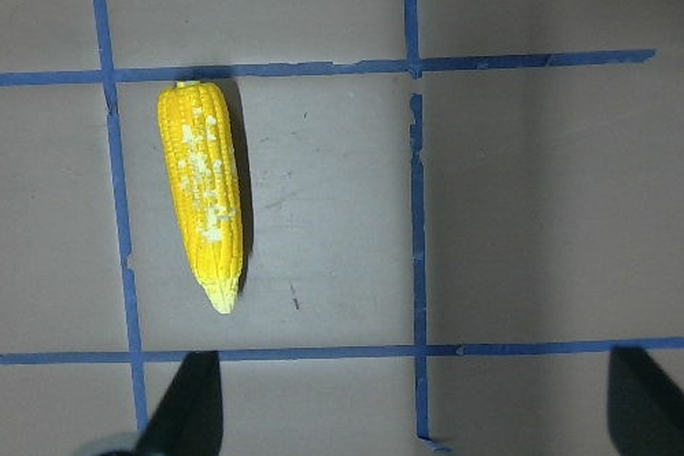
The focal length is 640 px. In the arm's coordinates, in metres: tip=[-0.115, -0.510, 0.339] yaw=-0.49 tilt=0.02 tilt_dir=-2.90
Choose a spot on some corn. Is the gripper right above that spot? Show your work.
Corn: at (193, 112)
Where the gripper would land: (385, 155)
Offset right in the picture ≈ -0.136 m
Offset up in the picture ≈ 0.041 m
Picture right, in the arm's axes = (cos(yaw), sin(yaw)) = (cos(-0.49), sin(-0.49)) = (0.882, -0.471)
Picture up, in the arm's axes = (-sin(yaw), cos(yaw)) = (0.471, 0.882)
Move = offset right × picture right + offset up × picture up = -0.136 × (0.882, -0.471) + 0.041 × (0.471, 0.882) = (-0.101, 0.100) m
New position = tip + move = (-0.115, -0.510) + (-0.101, 0.100) = (-0.216, -0.410) m
Distance to move = √((-0.101)² + 0.100²) = 0.142 m
Lined up (within 0.02 m)? 0.142 ≥ 0.02, so no
